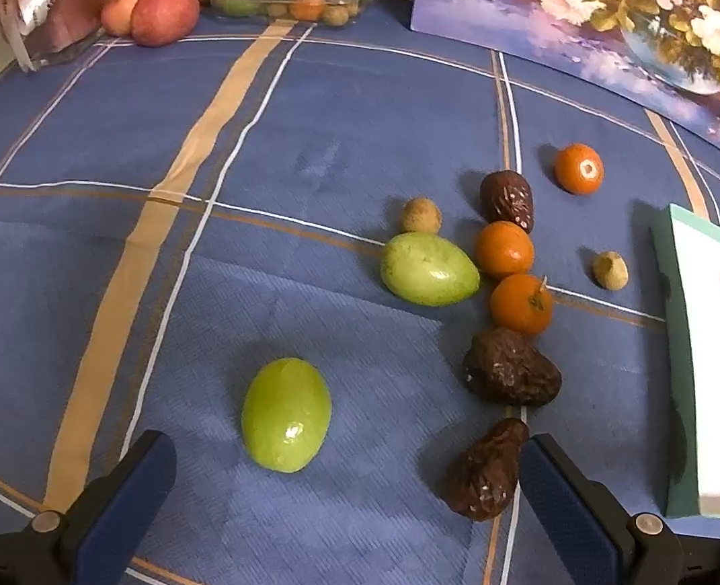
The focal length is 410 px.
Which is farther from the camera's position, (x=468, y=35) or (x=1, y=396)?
(x=468, y=35)

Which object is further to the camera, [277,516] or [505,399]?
[505,399]

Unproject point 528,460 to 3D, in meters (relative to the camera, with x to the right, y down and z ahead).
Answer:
(0.045, 0.044, 0.096)

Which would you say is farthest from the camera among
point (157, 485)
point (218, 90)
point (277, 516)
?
point (218, 90)

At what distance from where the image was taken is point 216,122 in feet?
0.926

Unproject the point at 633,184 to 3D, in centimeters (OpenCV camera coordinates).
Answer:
(23.7, -9.5, 29.2)

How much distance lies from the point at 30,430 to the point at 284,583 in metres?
0.161

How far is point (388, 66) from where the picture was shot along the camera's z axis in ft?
1.089

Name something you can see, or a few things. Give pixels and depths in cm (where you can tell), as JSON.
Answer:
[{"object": "blue checked tablecloth", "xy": [136, 310], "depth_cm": 20.8}, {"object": "clear container", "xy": [281, 4]}]

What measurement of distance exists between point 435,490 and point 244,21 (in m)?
0.468

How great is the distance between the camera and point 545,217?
0.264 meters

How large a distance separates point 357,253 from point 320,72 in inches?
7.47

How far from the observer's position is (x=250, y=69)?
317 millimetres

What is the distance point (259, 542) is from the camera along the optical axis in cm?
16.0

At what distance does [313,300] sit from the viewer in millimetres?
220

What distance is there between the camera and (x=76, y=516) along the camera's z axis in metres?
0.059

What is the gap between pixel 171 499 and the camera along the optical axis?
164 mm

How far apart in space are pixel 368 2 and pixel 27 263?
1.384 ft
